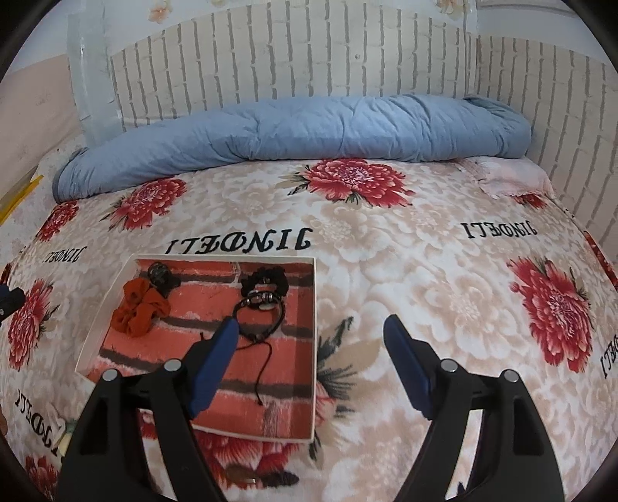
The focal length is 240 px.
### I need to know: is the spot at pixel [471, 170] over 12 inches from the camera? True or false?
true

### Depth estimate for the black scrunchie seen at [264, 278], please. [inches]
approx. 12.7 inches

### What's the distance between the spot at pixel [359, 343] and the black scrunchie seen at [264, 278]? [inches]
approx. 6.1 inches

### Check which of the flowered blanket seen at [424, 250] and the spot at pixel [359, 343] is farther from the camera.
the flowered blanket seen at [424, 250]

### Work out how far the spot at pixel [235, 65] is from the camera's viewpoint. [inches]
approx. 29.2 inches

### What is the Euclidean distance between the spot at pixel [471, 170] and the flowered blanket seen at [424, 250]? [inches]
approx. 18.5 inches

